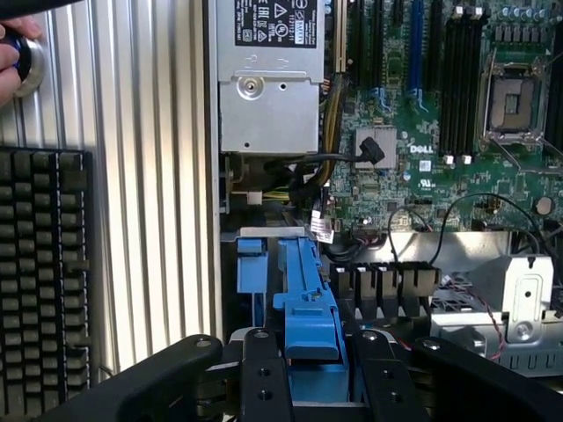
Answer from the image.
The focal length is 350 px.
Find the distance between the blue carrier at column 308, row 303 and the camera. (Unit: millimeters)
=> approx. 130 mm
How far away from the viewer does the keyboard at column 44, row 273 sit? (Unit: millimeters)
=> approx. 352 mm
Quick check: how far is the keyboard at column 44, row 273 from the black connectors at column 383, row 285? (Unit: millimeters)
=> approx. 340 mm
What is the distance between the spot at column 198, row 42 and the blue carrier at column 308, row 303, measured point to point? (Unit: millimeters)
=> approx. 342 mm
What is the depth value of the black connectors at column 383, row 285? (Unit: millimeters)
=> approx. 320 mm
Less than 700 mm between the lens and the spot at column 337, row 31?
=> yep
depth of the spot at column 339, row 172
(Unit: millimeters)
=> approx. 380 mm
